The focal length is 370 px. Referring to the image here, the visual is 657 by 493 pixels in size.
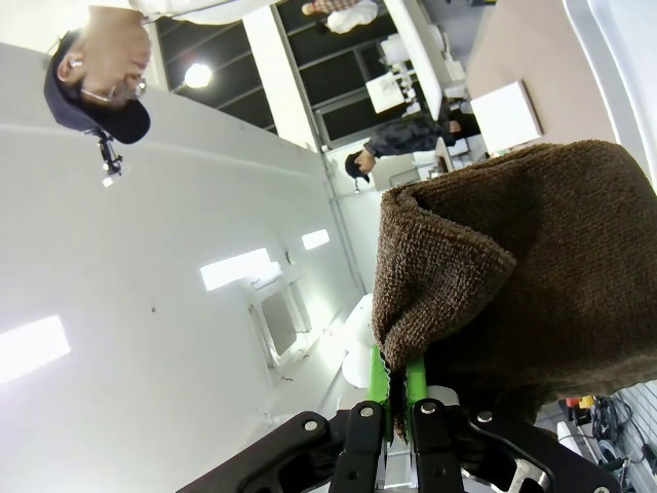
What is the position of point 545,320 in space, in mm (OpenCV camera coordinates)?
(85, 24, 125)

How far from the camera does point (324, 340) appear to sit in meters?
4.177

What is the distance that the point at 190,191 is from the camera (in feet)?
8.656

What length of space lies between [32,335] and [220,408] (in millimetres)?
1333

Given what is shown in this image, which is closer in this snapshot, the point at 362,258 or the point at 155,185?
the point at 155,185

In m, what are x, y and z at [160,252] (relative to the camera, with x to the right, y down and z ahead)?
(-1.005, -0.035, 2.171)

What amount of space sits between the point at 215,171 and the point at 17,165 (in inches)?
72.05

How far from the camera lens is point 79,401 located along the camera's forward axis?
1330 mm

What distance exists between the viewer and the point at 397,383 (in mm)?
123

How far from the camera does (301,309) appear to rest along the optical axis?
3839 mm

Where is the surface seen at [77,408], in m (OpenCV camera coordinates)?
(-1.078, 0.660, 1.303)

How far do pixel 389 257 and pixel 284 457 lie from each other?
0.071 metres

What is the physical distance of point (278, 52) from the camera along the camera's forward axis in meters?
5.056

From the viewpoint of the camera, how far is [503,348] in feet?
0.420

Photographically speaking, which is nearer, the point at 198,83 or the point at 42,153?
the point at 42,153

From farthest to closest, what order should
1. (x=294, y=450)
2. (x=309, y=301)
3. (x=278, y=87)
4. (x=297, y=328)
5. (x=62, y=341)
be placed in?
(x=278, y=87), (x=309, y=301), (x=297, y=328), (x=62, y=341), (x=294, y=450)

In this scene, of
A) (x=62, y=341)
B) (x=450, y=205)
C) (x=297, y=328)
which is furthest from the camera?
(x=297, y=328)

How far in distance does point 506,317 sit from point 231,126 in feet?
12.422

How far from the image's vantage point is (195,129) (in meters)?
2.910

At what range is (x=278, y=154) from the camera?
14.833 ft

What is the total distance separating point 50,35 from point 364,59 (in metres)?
4.406

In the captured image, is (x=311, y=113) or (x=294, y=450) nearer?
(x=294, y=450)

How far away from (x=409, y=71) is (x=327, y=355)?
3.837 meters
